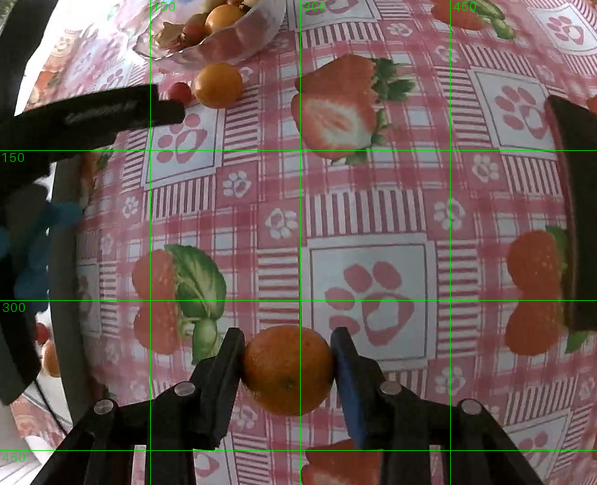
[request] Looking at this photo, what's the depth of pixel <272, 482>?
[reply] Approximately 6.2 inches.
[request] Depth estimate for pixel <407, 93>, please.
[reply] Approximately 6.8 inches.
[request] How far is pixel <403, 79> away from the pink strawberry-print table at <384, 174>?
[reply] Approximately 3.3 inches.
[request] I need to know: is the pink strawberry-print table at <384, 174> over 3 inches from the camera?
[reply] Yes.
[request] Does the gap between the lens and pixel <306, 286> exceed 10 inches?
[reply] No.
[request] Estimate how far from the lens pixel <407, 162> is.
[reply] Approximately 6.6 inches.
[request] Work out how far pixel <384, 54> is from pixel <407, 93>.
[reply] Approximately 1.7 inches.
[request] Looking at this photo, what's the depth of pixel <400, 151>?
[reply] Approximately 6.6 inches.
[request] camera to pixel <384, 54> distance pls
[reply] Approximately 7.0 inches.
